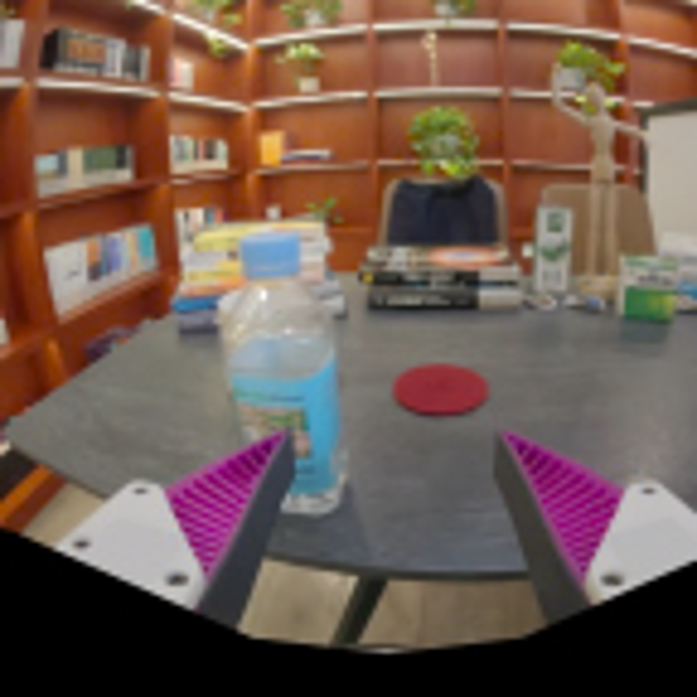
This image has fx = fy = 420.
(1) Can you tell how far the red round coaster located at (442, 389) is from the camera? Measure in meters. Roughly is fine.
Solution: ~0.38 meters
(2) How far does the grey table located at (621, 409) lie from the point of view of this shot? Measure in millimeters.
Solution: ~305 millimeters
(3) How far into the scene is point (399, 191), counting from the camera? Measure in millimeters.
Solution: ~1162 millimeters
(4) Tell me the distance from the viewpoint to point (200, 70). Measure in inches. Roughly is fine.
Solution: ~79 inches
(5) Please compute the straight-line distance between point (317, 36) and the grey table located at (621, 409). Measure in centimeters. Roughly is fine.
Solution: ~260 centimeters
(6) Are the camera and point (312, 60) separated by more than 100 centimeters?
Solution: yes
